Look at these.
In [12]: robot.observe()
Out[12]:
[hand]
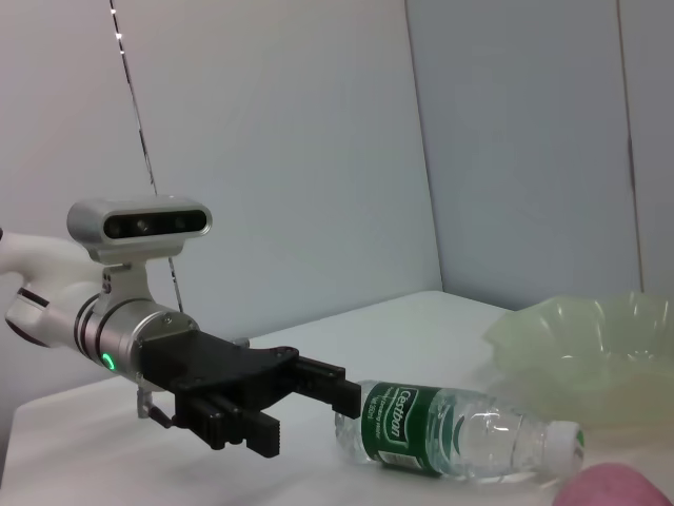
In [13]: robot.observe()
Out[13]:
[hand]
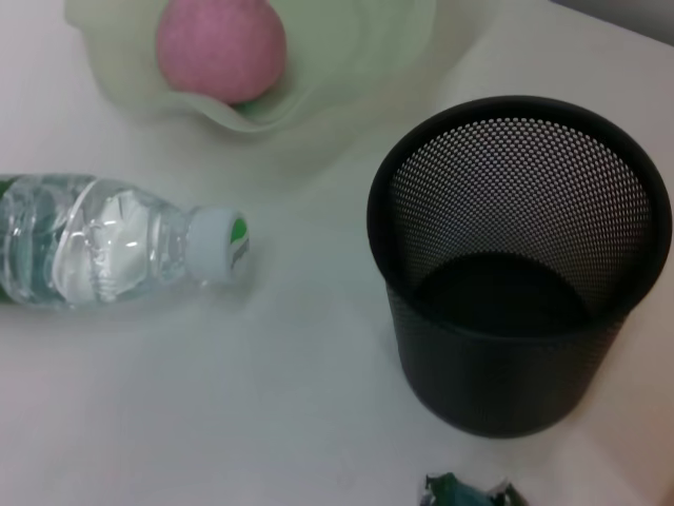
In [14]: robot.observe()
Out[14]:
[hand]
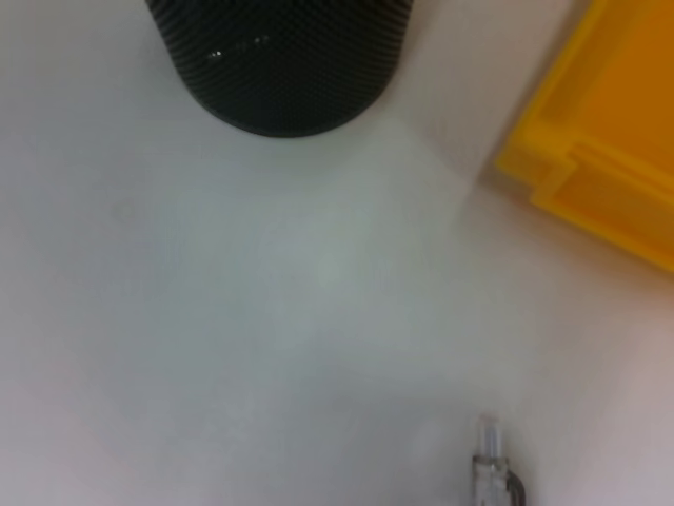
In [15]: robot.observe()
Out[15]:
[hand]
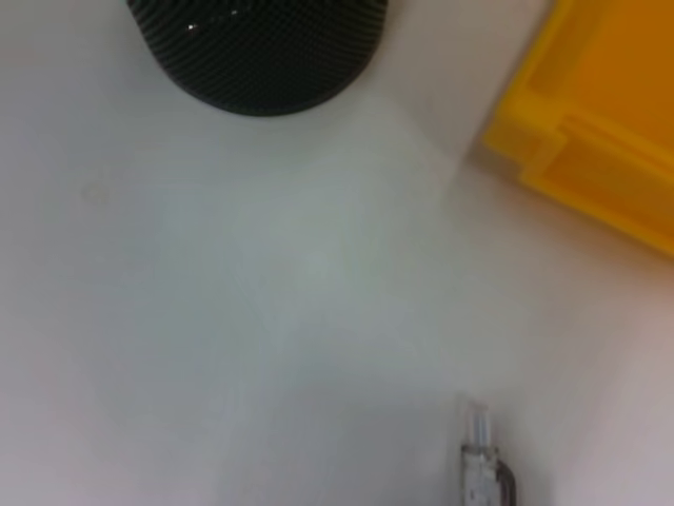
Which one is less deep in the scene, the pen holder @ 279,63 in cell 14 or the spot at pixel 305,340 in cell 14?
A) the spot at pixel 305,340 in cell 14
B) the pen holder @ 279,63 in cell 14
B
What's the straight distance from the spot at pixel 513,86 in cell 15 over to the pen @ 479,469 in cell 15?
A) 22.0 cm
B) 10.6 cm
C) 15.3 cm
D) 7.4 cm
B
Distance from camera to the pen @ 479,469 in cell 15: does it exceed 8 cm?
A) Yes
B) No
A
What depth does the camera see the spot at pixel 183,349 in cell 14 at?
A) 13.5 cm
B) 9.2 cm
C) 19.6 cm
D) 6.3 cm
C
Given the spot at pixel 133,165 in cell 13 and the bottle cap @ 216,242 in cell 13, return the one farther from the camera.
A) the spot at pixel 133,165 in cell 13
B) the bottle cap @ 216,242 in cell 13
A
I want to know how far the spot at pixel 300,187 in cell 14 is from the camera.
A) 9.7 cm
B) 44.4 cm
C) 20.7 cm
C
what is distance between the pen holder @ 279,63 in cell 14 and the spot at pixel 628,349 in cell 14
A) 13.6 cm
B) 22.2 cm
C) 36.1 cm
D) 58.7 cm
A
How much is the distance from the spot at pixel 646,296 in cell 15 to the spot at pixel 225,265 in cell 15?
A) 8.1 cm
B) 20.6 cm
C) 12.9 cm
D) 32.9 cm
C
